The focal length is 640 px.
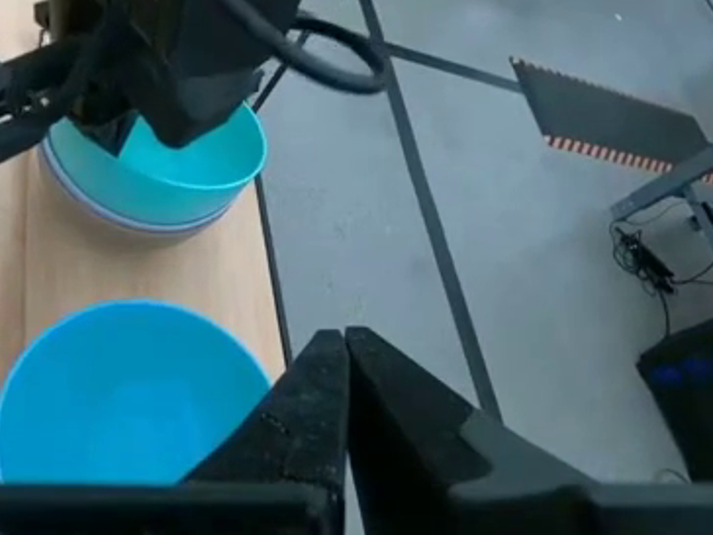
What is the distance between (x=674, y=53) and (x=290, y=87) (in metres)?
2.905

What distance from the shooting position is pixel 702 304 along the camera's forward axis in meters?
2.671

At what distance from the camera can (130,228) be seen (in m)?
0.395

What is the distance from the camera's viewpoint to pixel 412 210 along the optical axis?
2.063m

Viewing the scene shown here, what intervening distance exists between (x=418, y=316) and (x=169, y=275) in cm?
142.4

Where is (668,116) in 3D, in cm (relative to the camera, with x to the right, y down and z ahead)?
(159.3, -78.2, 346.1)

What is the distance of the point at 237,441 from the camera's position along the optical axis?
6.6cm

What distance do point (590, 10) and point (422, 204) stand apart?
86.40 inches

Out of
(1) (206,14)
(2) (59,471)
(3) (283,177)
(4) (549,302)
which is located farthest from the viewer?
(4) (549,302)

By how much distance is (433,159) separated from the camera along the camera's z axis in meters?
2.253

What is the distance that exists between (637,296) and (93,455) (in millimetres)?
2463

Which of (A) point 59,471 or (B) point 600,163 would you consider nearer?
(A) point 59,471

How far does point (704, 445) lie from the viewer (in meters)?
2.181

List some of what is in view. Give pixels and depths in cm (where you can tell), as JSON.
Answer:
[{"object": "teal bowl", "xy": [196, 153]}, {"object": "blue bowl", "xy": [128, 408], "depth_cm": 39.4}]

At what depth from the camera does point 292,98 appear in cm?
200.7

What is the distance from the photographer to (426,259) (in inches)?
78.56

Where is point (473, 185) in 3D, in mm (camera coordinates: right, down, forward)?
(402, -292, 2305)

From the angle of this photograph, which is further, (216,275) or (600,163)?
(600,163)
